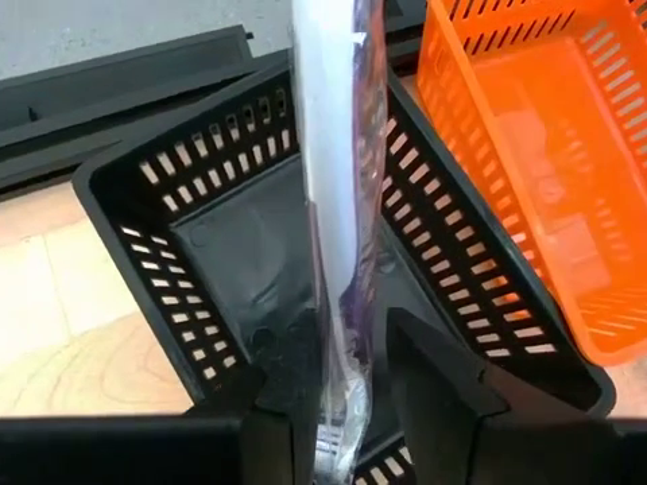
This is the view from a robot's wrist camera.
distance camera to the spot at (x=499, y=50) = 21.5cm.
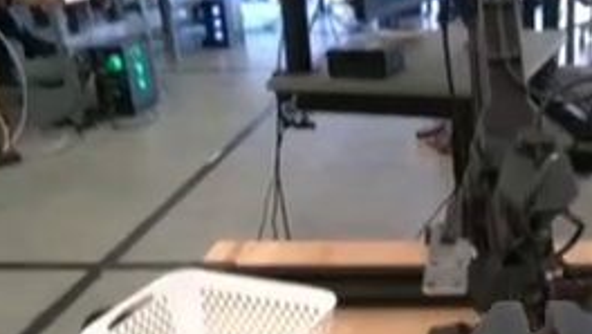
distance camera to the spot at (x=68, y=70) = 483.1cm.
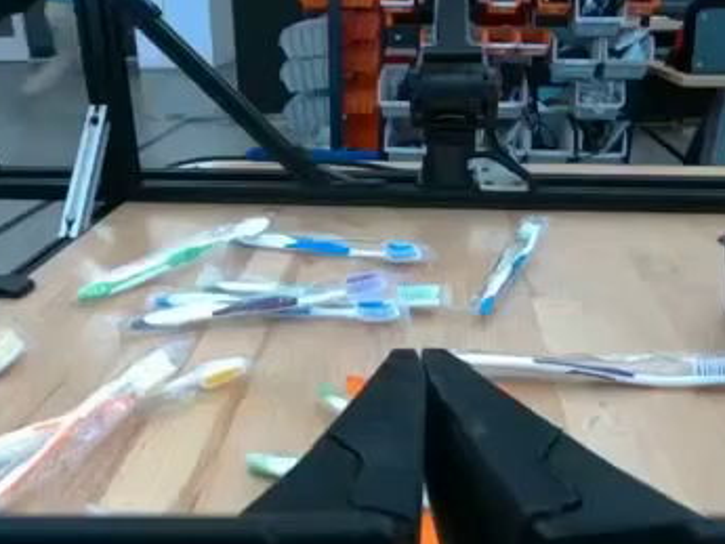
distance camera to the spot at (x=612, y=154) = 226.4cm.
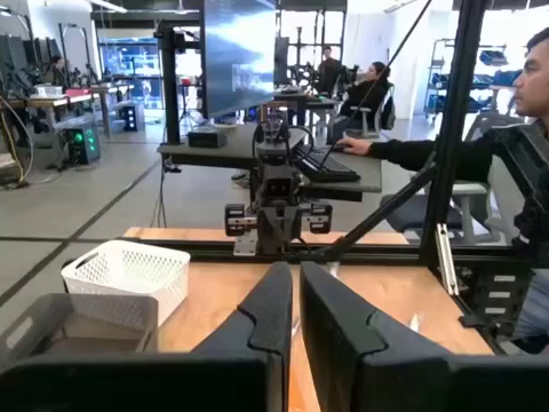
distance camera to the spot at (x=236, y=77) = 133.3cm.
